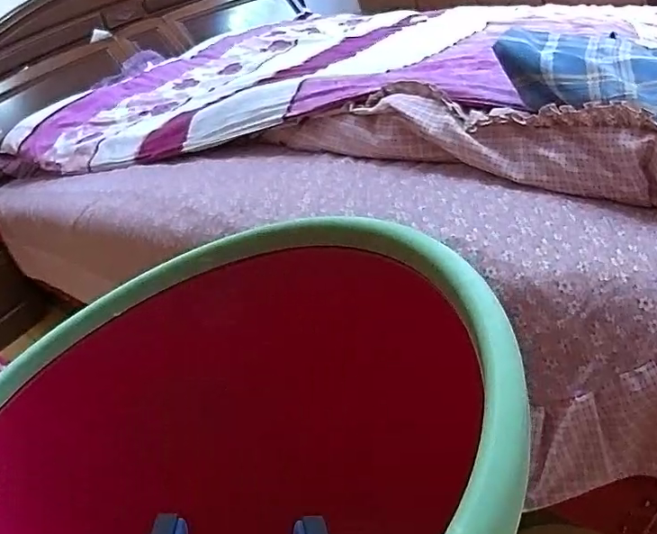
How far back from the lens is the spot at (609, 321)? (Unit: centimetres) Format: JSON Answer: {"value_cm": 40.4}
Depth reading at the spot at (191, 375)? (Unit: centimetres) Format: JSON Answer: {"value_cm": 29.0}
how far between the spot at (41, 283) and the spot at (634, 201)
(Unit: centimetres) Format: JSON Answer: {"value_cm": 156.2}
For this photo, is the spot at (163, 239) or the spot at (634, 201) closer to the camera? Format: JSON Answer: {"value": "spot at (634, 201)"}
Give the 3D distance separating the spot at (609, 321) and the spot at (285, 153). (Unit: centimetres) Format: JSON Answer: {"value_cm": 60.6}
